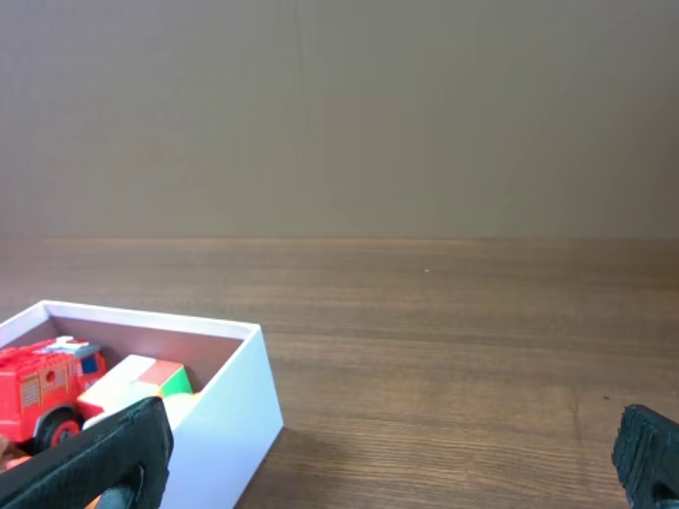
Operator: The red toy @ <20, 386>, left of the hand or right of it?
Robot: left
Operator: What is the forward (approach-axis) distance from the jaw tips to the red toy @ <20, 386>?
Robot: 14.1 cm
